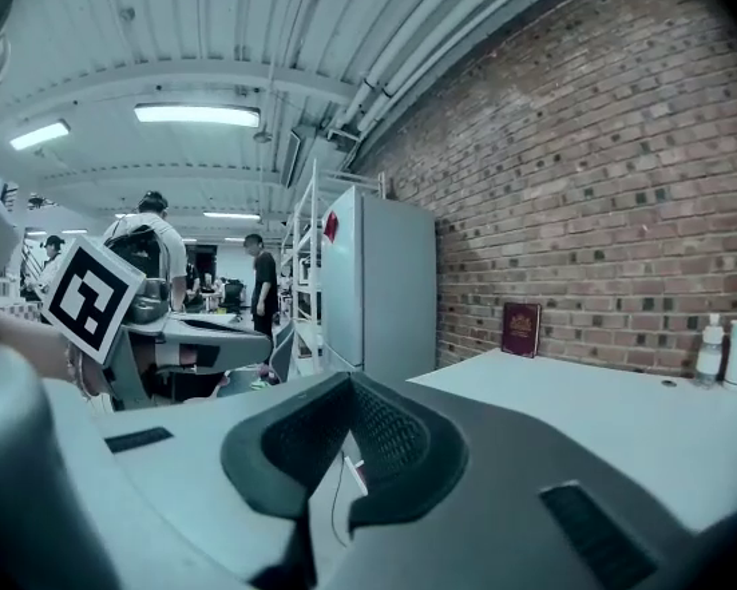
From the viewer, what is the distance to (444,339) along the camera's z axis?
1.22 metres

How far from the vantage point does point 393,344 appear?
3.396ft

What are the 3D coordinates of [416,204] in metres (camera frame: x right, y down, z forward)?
(0.360, -0.658, 1.368)

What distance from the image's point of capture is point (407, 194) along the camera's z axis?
4.770 ft

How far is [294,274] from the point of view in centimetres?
218.5

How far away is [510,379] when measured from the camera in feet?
1.98

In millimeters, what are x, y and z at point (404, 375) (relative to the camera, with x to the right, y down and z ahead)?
(201, 445, 1088)

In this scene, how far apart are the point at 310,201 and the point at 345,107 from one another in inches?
38.90

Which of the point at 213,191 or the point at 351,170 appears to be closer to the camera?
the point at 351,170

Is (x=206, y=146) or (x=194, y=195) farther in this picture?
(x=194, y=195)

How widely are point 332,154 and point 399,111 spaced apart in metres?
0.97

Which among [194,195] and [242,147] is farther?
[194,195]

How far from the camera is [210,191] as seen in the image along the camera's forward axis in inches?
123.33

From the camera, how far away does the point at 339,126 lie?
155.4cm

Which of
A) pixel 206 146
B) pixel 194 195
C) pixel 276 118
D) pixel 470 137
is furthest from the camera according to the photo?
pixel 194 195

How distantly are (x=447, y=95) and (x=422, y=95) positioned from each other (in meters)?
0.32

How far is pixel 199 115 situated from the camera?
999 millimetres

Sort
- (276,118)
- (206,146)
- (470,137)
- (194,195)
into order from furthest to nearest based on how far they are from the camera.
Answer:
(194,195)
(206,146)
(276,118)
(470,137)

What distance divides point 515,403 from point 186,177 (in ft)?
14.13

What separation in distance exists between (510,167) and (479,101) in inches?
19.68

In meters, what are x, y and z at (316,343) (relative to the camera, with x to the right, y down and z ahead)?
(-0.362, 0.343, 1.380)

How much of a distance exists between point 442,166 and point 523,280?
0.86m

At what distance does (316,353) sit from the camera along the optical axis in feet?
4.56
